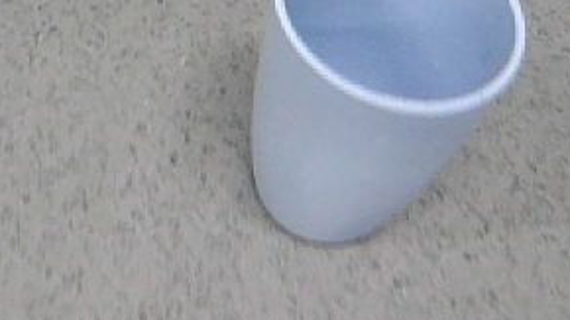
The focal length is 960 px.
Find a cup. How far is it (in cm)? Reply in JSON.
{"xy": [396, 24], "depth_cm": 34.1}
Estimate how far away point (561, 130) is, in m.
0.41
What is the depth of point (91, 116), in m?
0.37
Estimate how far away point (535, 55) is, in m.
0.43
